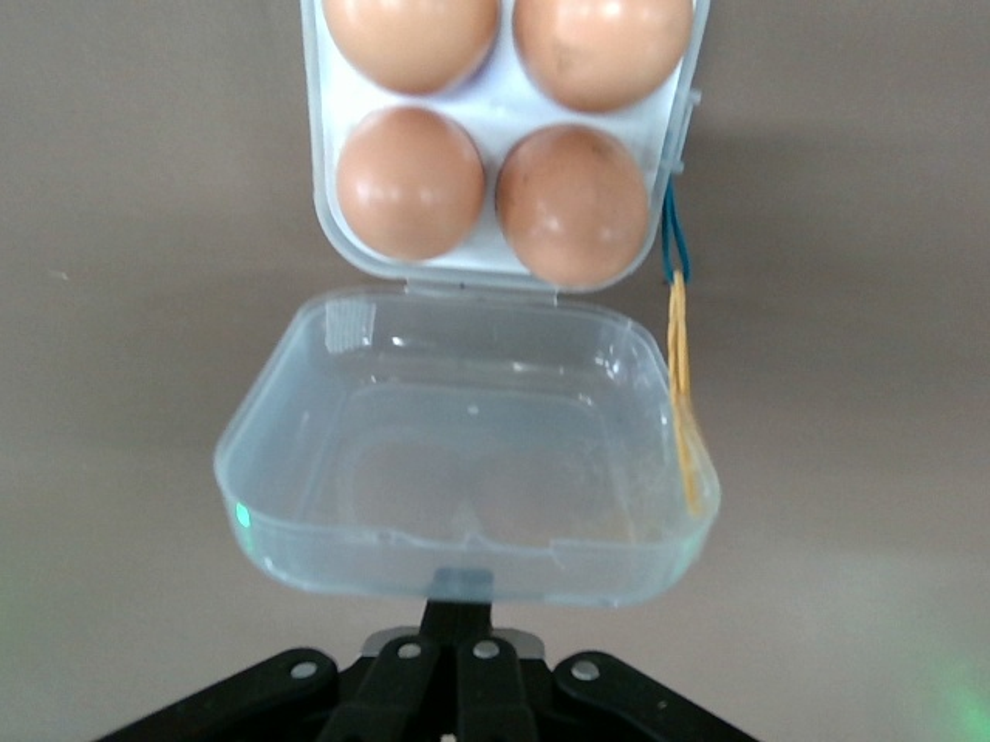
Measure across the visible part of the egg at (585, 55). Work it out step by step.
Actual span ≈ 3.9 cm
Endpoints: (520, 55), (681, 55)
Span in the image = 681 − 520 = 161 px
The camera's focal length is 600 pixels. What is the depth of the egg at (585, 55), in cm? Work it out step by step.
Depth = focal length × actual span / span in the image = 600 × 3.9 / 161 = 14.5 cm
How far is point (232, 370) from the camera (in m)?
0.25
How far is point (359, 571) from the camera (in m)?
0.11
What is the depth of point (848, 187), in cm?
20.8
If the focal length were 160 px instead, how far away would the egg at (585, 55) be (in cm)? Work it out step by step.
Depth = focal length × actual span / span in the image = 160 × 3.9 / 161 = 3.9 cm
